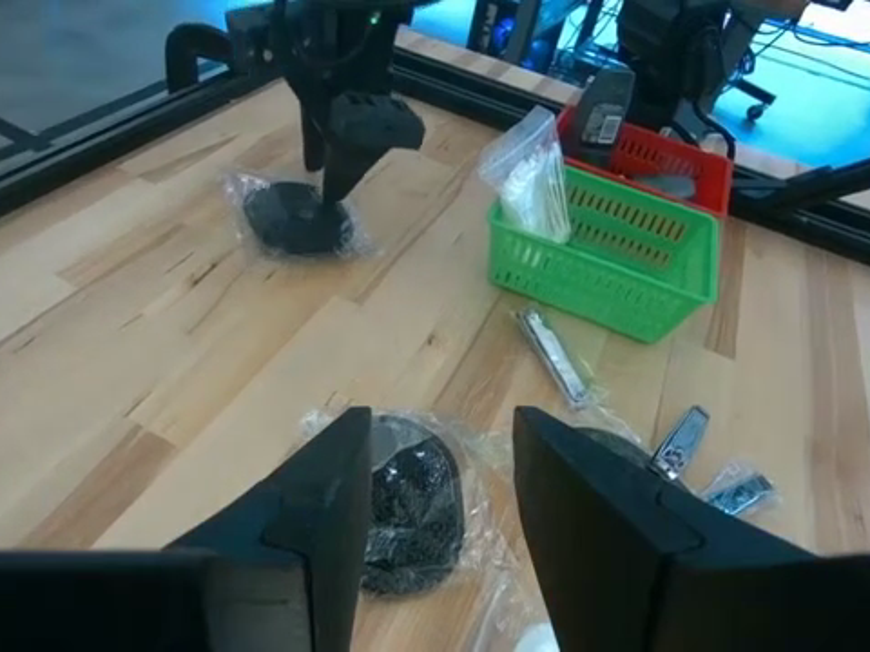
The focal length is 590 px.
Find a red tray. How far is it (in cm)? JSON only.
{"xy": [644, 154], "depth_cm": 51.9}
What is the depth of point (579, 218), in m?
0.47
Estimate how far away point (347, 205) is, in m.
0.47
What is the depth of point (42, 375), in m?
0.32
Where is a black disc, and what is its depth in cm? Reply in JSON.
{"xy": [303, 227], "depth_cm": 42.5}
